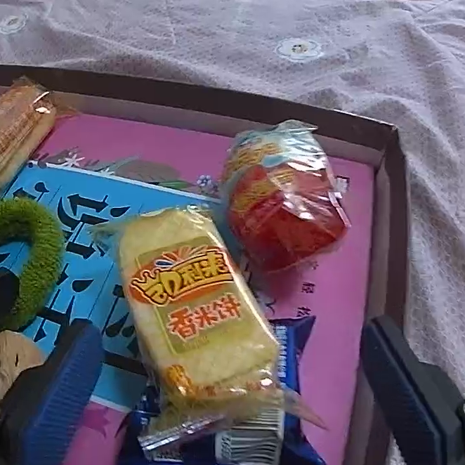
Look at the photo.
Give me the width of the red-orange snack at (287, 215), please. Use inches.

around 1.8 in

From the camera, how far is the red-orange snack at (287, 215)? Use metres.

around 0.164 m

